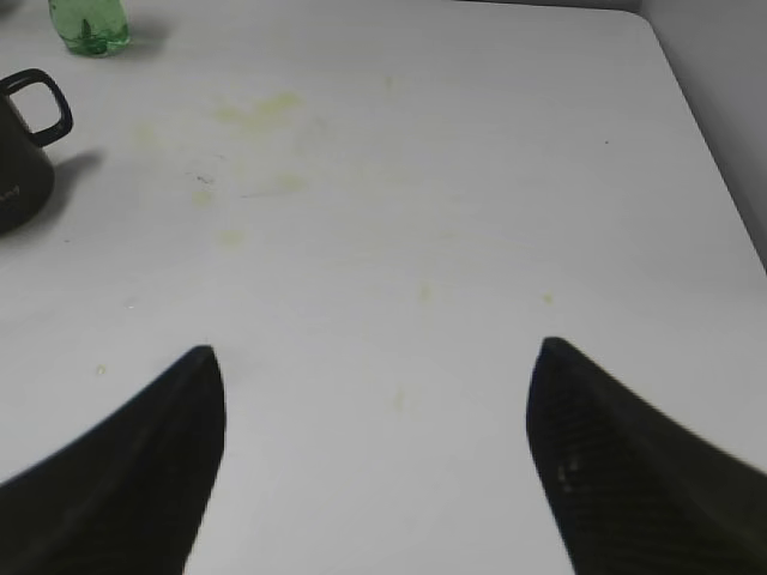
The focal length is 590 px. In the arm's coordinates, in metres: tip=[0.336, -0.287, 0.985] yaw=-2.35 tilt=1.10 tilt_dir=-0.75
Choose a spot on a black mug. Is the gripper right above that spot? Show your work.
Black mug: at (25, 164)
Spot straight below the gripper: below the picture
Error right in the picture ≈ -0.237 m
Error up in the picture ≈ 0.243 m
Picture right, in the arm's axes = (cos(yaw), sin(yaw)) = (cos(-2.35), sin(-2.35)) = (-0.703, -0.711)
Picture up, in the arm's axes = (-sin(yaw), cos(yaw)) = (0.711, -0.703)
Move = error right * picture right + error up * picture up = -0.237 * (-0.703, -0.711) + 0.243 * (0.711, -0.703) = (0.339, -0.002) m
New position = tip + move = (0.336, -0.287) + (0.339, -0.002) = (0.675, -0.289) m
Distance to move = sqrt(0.339^2 + (-0.002)^2) = 0.339 m
Lined up (within 0.02 m)? 0.339 >= 0.02, so no
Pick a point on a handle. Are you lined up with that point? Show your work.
Handle: at (22, 78)
Spot straight below the gripper: below the picture
Error right in the picture ≈ -0.234 m
Error up in the picture ≈ 0.284 m
Picture right, in the arm's axes = (cos(yaw), sin(yaw)) = (cos(-2.35), sin(-2.35)) = (-0.703, -0.711)
Picture up, in the arm's axes = (-sin(yaw), cos(yaw)) = (0.711, -0.703)
Move = error right * picture right + error up * picture up = -0.234 * (-0.703, -0.711) + 0.284 * (0.711, -0.703) = (0.366, -0.033) m
New position = tip + move = (0.336, -0.287) + (0.366, -0.033) = (0.702, -0.320) m
Distance to move = sqrt(0.366^2 + (-0.033)^2) = 0.367 m
Lined up (within 0.02 m)? 0.367 >= 0.02, so no
